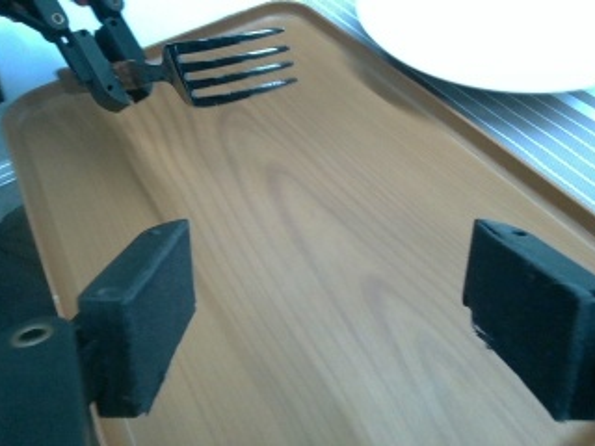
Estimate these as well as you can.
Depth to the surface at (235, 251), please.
22.8 centimeters

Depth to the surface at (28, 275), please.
23.1 centimeters

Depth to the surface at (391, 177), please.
25.4 centimeters

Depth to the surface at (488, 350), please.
19.2 centimeters

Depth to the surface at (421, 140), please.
27.1 centimeters

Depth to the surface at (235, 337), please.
20.0 centimeters

